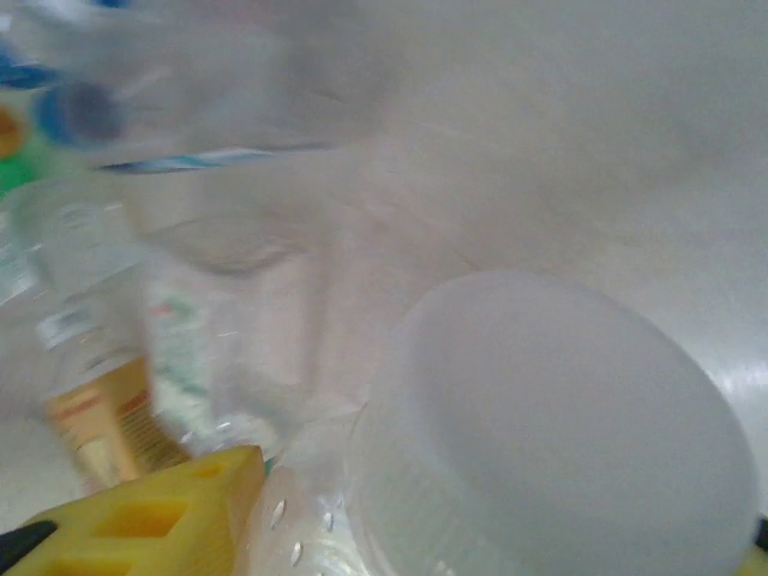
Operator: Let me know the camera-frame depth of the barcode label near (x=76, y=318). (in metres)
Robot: approx. 0.277 metres
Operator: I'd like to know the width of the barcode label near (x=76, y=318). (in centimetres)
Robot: approx. 1.7 centimetres
